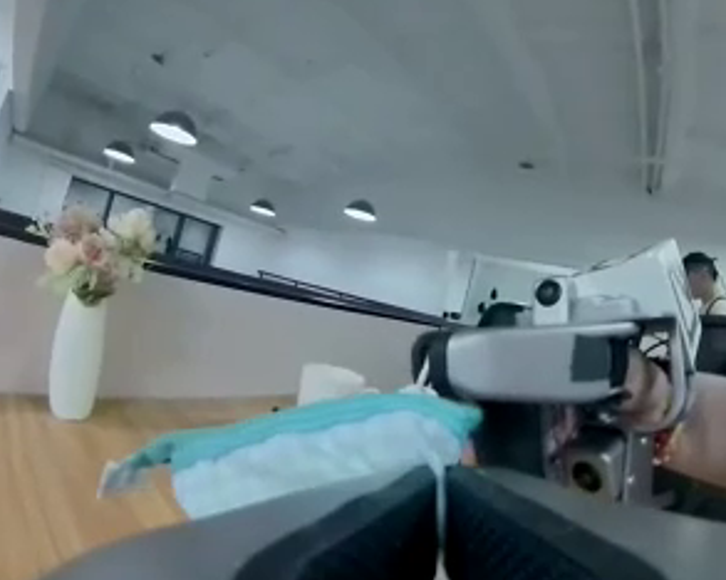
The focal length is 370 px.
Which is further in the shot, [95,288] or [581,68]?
[581,68]

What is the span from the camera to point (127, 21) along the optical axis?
11.000 ft

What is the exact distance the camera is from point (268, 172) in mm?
6593

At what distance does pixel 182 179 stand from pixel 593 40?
5.973m

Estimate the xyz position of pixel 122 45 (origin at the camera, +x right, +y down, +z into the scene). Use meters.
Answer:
(-3.023, -2.881, 3.784)

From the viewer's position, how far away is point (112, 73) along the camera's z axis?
4.311 m

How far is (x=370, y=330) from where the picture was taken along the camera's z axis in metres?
1.136

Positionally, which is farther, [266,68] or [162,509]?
[266,68]

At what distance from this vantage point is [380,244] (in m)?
6.153

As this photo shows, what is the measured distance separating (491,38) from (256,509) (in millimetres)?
3761

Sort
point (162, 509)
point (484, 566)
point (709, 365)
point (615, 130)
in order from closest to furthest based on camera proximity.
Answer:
1. point (484, 566)
2. point (162, 509)
3. point (709, 365)
4. point (615, 130)

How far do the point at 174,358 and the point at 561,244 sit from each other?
200.29 inches

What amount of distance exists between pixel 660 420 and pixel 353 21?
12.857 ft

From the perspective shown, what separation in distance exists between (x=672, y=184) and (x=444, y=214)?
3.316 m

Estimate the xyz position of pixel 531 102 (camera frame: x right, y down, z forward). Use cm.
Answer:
(174.9, -203.9, 346.6)

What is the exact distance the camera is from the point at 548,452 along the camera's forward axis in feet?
0.550

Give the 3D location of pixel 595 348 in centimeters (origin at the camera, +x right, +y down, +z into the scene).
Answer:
(9.3, 2.4, 13.1)

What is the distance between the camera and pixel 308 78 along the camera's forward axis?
4071 mm

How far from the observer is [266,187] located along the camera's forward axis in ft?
21.914

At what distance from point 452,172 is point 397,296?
2149 millimetres

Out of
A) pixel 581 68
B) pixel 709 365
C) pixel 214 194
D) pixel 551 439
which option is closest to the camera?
pixel 551 439

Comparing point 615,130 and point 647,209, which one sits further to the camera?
point 647,209

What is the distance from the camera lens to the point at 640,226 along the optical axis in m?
4.078
